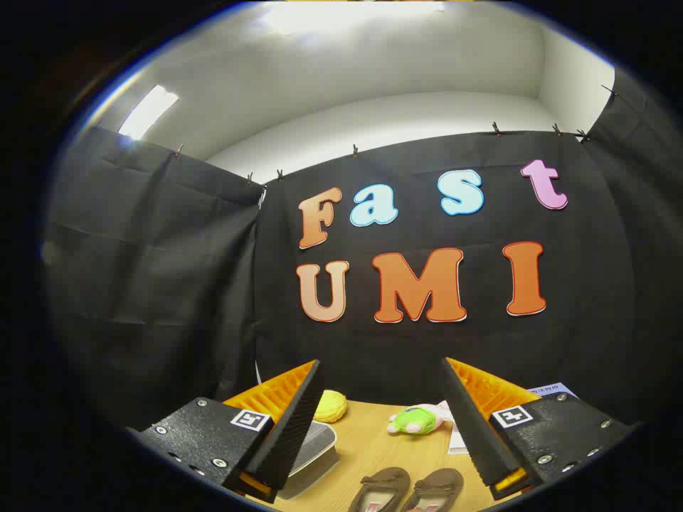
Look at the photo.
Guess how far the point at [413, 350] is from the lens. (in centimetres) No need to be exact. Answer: 77cm
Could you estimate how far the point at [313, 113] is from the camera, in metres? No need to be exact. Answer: 1.81m
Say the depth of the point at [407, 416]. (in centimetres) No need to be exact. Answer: 44cm
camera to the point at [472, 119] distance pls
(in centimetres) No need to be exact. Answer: 108cm
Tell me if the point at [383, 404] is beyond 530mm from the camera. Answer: Yes
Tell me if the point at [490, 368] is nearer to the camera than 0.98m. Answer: Yes
